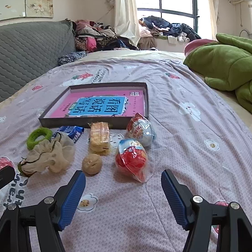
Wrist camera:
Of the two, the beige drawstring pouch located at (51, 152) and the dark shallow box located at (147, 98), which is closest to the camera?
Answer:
beige drawstring pouch
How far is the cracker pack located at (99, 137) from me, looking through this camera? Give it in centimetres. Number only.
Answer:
24.9
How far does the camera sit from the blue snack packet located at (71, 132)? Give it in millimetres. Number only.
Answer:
278
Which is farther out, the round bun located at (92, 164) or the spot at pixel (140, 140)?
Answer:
spot at pixel (140, 140)
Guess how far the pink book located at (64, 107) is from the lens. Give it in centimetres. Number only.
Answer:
41.9
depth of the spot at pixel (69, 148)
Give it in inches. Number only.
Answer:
8.7
